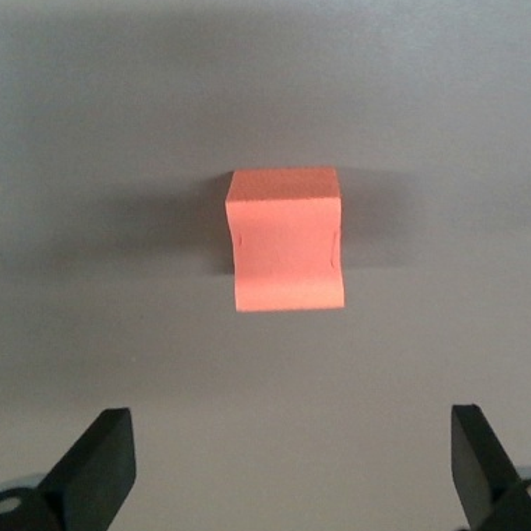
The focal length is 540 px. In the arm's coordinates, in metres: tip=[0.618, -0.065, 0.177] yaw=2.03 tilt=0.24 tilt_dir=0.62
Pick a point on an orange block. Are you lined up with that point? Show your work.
Orange block: pixel (284, 213)
Where the gripper would land: (295, 246)
Offset right in the image: about -0.005 m
Offset up in the image: about 0.018 m
Image right, in the arm's axes = (cos(yaw), sin(yaw)) = (cos(2.03), sin(2.03)) = (-0.443, 0.896)
Image up, in the arm's axes = (-sin(yaw), cos(yaw)) = (-0.896, -0.443)
Move = offset right * image right + offset up * image up = -0.005 * (-0.443, 0.896) + 0.018 * (-0.896, -0.443) = (-0.014, -0.012) m
Goal = tip + move = (0.618, -0.065) + (-0.014, -0.012) = (0.604, -0.077) m
Distance to move = sqrt((-0.014)^2 + (-0.012)^2) = 0.018 m
Lined up (within 0.02 m)? 0.018 < 0.02, so yes
